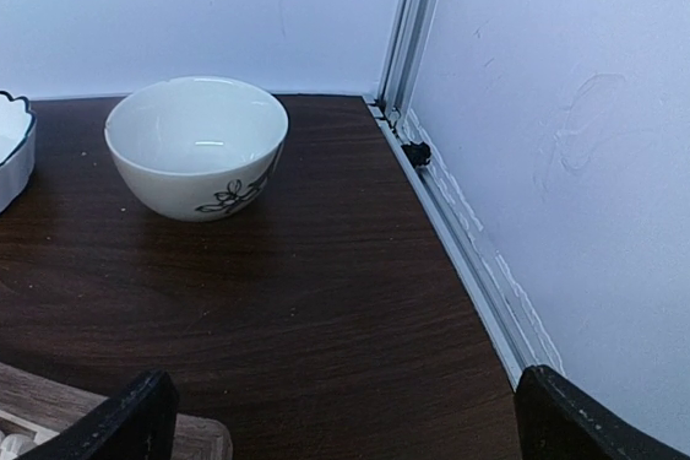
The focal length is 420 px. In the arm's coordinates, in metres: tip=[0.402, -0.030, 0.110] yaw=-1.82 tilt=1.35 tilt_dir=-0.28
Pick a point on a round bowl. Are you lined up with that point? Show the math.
Round bowl: at (194, 142)
Where the gripper would land if lowered straight down: below the image
Gap right in the image ≈ -0.102 m
Gap up in the image ≈ 0.208 m
Image right, in the arm's axes = (cos(yaw), sin(yaw)) = (cos(-1.82), sin(-1.82)) = (-0.247, -0.969)
Image up, in the arm's axes = (-sin(yaw), cos(yaw)) = (0.969, -0.247)
Move = gap right · image right + gap up · image up = -0.102 · (-0.247, -0.969) + 0.208 · (0.969, -0.247) = (0.227, 0.047) m
Target = tip + move = (0.402, -0.030) + (0.227, 0.047) = (0.629, 0.017) m
Distance to move = √(0.227² + 0.047²) = 0.232 m
Lined up (within 0.02 m)? 0.232 ≥ 0.02, so no
